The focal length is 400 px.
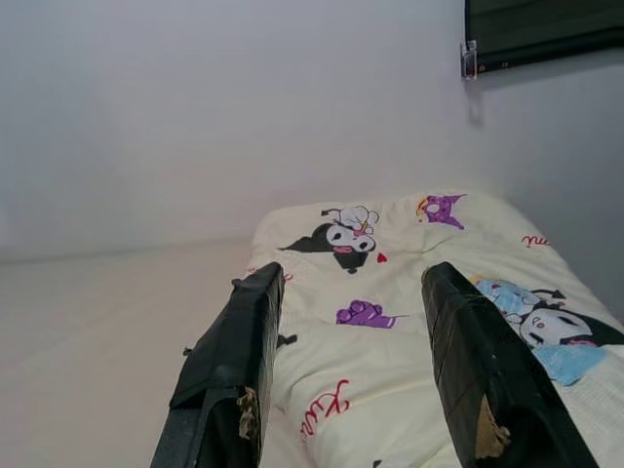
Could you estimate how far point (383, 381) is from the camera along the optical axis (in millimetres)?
444

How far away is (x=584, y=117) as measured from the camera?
2.867ft

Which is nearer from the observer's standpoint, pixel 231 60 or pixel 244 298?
pixel 244 298

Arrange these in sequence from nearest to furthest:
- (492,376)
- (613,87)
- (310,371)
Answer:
(492,376) → (310,371) → (613,87)

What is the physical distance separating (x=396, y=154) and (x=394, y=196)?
10.4cm

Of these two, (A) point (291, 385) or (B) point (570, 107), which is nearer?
(A) point (291, 385)

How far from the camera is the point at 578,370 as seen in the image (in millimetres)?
394

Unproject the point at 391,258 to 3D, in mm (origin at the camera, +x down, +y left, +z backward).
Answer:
(57, -160, -784)

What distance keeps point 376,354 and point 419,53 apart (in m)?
0.680

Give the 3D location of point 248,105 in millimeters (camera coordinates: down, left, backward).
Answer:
(-296, 149, -941)

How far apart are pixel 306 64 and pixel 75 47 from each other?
0.548m

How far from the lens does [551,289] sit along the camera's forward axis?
63.3 cm

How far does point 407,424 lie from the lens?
392 millimetres

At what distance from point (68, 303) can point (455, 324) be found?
1.075 metres

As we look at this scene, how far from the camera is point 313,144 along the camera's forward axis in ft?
3.163

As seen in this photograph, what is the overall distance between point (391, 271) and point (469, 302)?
0.674 meters

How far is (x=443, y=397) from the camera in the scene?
8.8cm

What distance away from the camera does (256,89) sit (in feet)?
3.026

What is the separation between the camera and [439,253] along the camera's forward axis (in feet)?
2.539

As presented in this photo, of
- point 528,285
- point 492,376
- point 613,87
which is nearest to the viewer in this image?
point 492,376

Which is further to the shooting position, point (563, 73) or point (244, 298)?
point (563, 73)

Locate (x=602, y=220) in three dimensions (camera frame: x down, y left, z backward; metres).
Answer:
(-0.022, -0.712, -0.955)

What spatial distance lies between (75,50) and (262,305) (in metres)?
1.101
